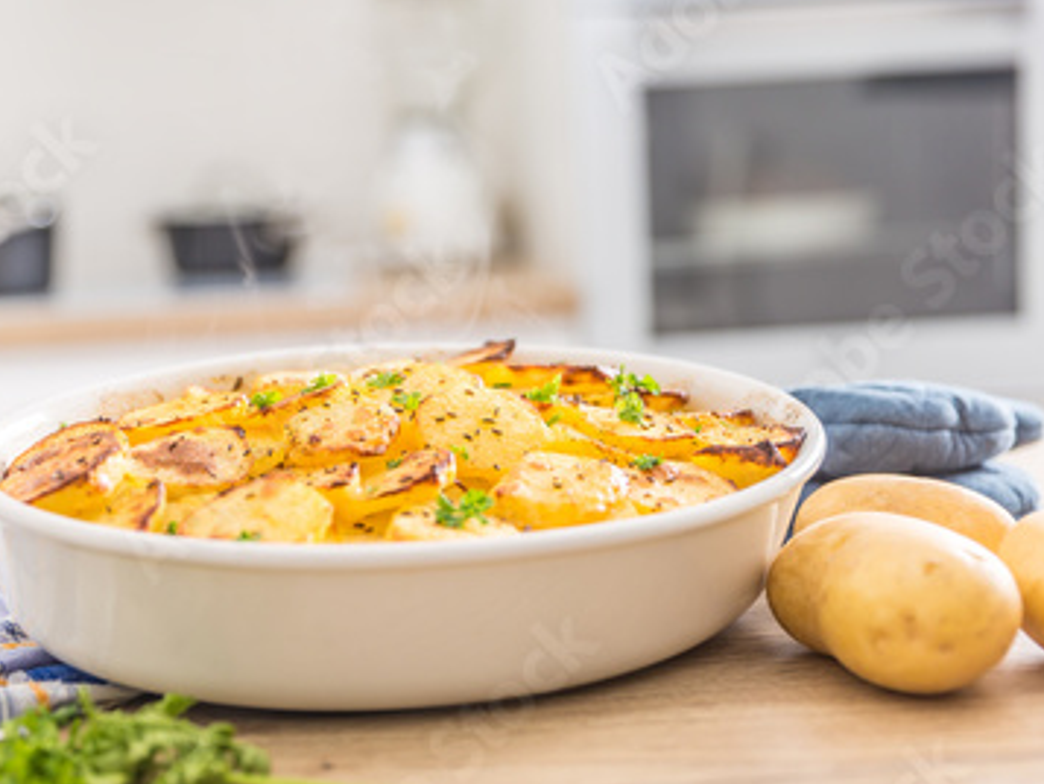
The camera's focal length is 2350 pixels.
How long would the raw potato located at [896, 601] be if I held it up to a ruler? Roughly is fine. Measured end to end, the raw potato located at [896, 601] is approximately 10 centimetres.
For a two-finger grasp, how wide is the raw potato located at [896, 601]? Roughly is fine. The raw potato located at [896, 601] is roughly 7 centimetres across.
